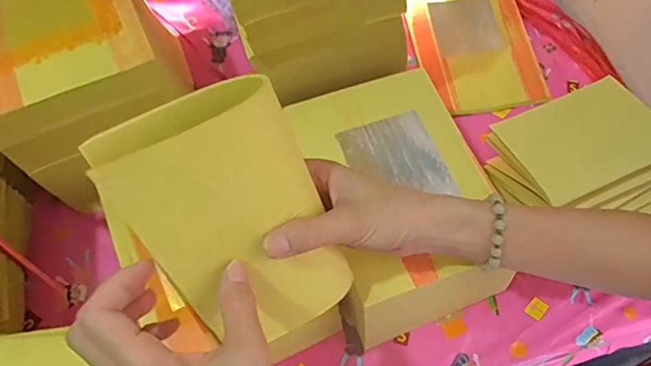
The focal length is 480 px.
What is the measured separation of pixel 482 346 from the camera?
1.486 feet

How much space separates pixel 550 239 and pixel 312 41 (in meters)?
0.296

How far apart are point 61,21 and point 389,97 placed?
0.317 m

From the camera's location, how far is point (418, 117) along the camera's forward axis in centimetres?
48.3

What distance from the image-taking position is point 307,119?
48.7 centimetres

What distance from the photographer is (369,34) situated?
0.505 metres

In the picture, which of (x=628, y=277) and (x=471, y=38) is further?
(x=471, y=38)

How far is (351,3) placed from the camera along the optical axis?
0.472m

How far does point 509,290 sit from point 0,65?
525mm

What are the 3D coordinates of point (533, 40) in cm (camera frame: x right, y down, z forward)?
(29.1, -19.8, 65.3)

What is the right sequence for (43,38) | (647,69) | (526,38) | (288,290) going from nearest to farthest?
(288,290) < (43,38) < (647,69) < (526,38)

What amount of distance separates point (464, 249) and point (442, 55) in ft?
1.278

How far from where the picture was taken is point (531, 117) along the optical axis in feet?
1.507

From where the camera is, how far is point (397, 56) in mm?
533

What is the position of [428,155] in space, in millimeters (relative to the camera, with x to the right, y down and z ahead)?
(102, -27, 464)

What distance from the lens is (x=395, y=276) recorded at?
391 millimetres

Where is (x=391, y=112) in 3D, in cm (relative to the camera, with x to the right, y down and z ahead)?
(6.9, -7.1, 49.0)

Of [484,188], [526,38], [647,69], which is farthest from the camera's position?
[526,38]

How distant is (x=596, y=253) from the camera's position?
0.336m

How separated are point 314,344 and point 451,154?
23.2 centimetres

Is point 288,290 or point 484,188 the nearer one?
point 288,290

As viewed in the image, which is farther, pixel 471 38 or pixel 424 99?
pixel 471 38

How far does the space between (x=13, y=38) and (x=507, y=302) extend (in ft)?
1.759
